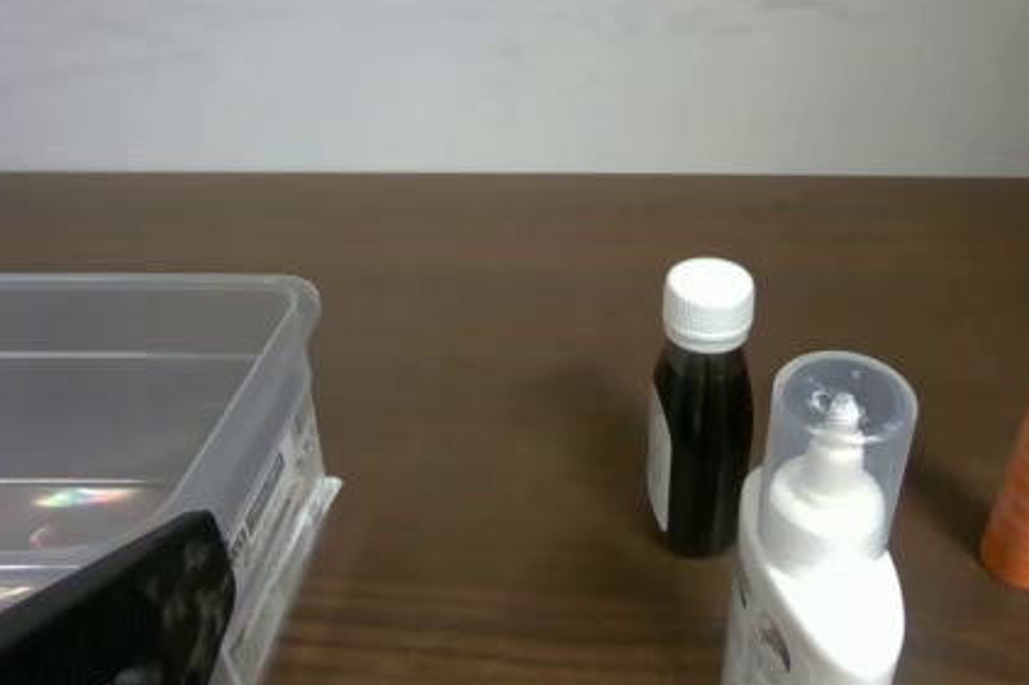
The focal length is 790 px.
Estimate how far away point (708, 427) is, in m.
0.274
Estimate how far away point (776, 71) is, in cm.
58.7
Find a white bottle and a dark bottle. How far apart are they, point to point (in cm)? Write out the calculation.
White bottle: at (818, 620), depth ≈ 17.0 cm
Dark bottle: at (703, 410), depth ≈ 27.1 cm
Gap in the image plane ≈ 2.9 cm
Depth gap = 27.1 − 17.0 = 10.1 cm
Distance = √(gap in the image plane² + depth gap²) = √(2.9² + 10.1²) = 10.5 cm
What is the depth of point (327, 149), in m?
0.627
